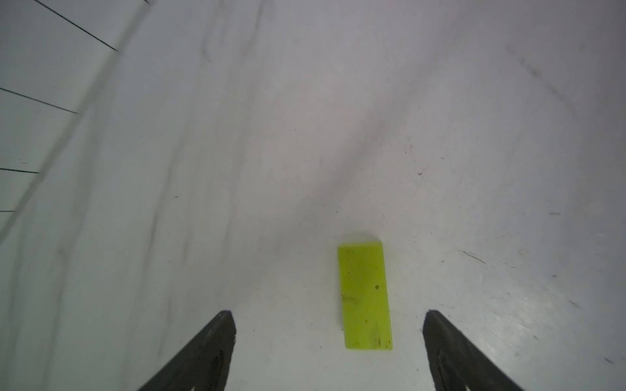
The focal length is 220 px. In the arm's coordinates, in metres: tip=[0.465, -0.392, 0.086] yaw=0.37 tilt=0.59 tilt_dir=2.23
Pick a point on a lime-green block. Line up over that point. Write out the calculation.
Lime-green block: at (366, 294)
Where the gripper would land: (337, 289)
Gap right in the picture ~ 0.018 m
Gap up in the picture ~ -0.001 m
Picture right, in the arm's axes = (cos(yaw), sin(yaw)) = (cos(0.37), sin(0.37)) = (0.932, 0.362)
Picture up, in the arm's axes = (-sin(yaw), cos(yaw)) = (-0.362, 0.932)
Move = gap right * picture right + gap up * picture up = 0.018 * (0.932, 0.362) + (-0.001) * (-0.362, 0.932) = (0.017, 0.006) m
Goal = tip + move = (0.465, -0.392) + (0.017, 0.006) = (0.482, -0.386) m
Length of the move = sqrt(0.017**2 + 0.006**2) = 0.018 m
Lined up to begin with (within 0.02 m)? 0.018 < 0.02, so yes
